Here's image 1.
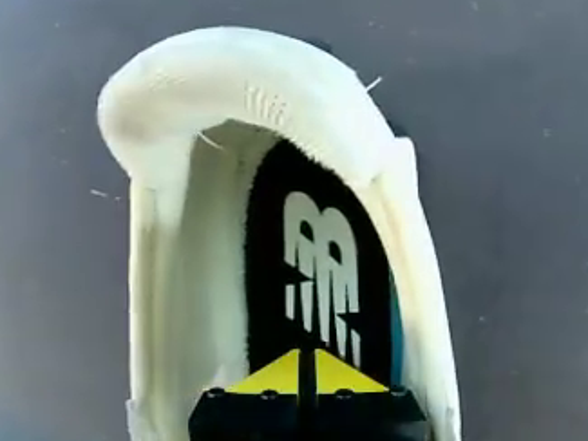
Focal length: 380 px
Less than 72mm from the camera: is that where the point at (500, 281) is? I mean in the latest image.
no
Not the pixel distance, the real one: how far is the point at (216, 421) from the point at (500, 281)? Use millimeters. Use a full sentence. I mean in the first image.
The real-world distance between the point at (216, 421) and the point at (500, 281) is approximately 140mm.
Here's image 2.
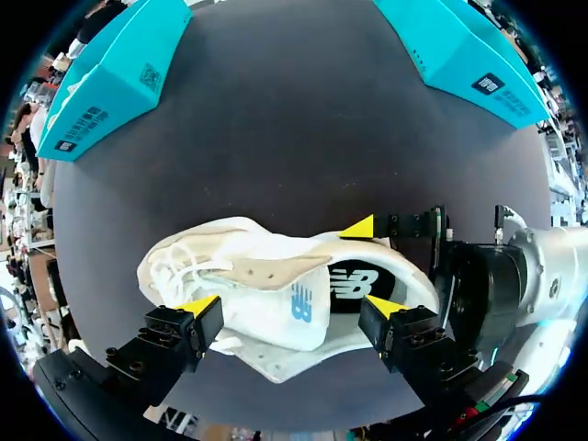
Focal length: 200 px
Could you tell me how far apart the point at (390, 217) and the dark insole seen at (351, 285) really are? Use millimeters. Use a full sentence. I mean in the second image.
Going straight from the point at (390, 217) to the dark insole seen at (351, 285) covers 72mm.
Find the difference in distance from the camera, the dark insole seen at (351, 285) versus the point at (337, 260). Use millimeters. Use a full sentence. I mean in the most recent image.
The difference in camera distance, the dark insole seen at (351, 285) minus the point at (337, 260), is 51mm.
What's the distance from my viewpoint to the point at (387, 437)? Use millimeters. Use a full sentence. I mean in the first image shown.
In camera coordinates, the point at (387, 437) has a depth of 68mm.
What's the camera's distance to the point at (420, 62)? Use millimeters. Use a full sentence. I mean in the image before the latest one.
The camera sees the point at (420, 62) at a depth of 160mm.
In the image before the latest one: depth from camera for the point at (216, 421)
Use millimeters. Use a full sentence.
The camera depth at the point at (216, 421) is 72mm.
